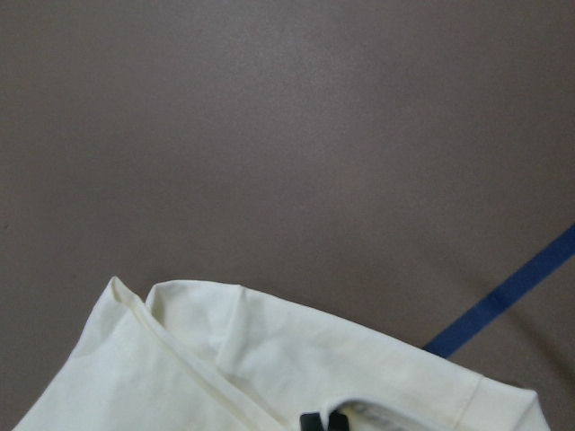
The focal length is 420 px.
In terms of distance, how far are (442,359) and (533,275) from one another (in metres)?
0.06

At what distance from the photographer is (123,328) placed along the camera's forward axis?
0.669ft

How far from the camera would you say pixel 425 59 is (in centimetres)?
20.7

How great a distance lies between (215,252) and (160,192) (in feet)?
0.14

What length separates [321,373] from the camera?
7.24 inches

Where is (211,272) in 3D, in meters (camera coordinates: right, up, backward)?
(-0.038, -0.029, -0.205)

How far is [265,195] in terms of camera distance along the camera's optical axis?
208mm

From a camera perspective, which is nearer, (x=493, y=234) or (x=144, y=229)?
(x=493, y=234)

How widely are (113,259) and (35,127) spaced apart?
3.64 inches

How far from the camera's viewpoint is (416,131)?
20.2 cm

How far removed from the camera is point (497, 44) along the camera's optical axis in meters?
0.20

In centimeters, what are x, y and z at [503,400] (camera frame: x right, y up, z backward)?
(9.0, -7.9, -17.4)

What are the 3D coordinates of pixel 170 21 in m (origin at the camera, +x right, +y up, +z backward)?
(-0.067, 0.108, -0.233)

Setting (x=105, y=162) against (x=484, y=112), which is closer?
(x=484, y=112)

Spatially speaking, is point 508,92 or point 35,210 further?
point 35,210

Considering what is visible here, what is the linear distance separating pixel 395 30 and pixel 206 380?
19.6 centimetres

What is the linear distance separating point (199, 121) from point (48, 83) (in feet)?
0.32

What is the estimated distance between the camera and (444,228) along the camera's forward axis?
0.633ft

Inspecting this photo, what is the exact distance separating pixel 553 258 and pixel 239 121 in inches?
6.38

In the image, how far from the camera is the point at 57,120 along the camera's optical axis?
0.23 metres

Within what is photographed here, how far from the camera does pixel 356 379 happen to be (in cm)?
18.2
